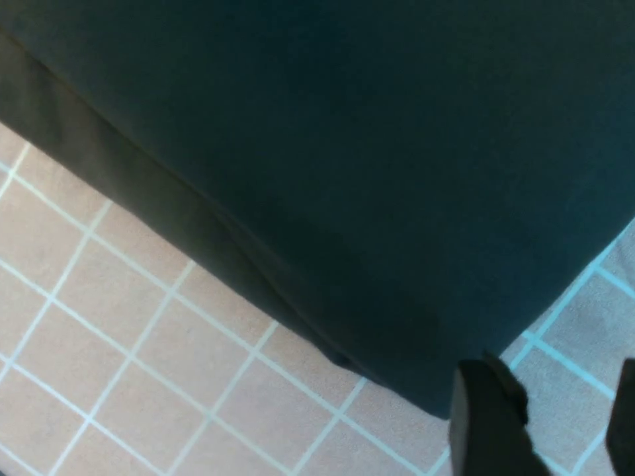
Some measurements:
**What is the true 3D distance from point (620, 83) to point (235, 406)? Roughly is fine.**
The distance is about 0.21 m.

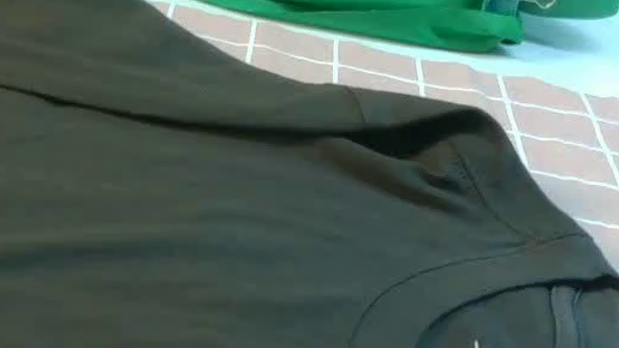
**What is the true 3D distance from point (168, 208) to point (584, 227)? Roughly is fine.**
The distance is about 0.19 m.

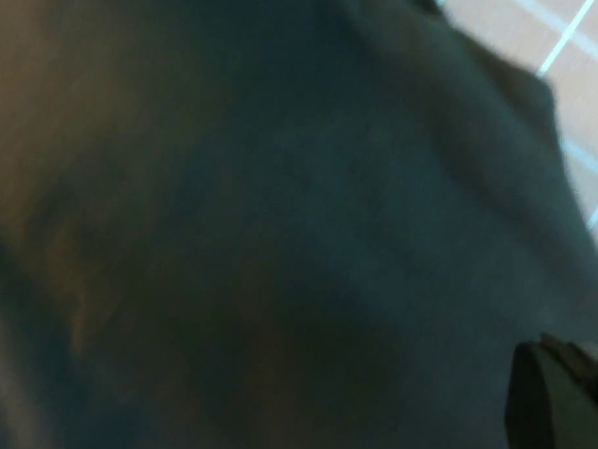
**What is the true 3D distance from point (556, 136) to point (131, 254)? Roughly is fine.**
The distance is about 0.16 m.

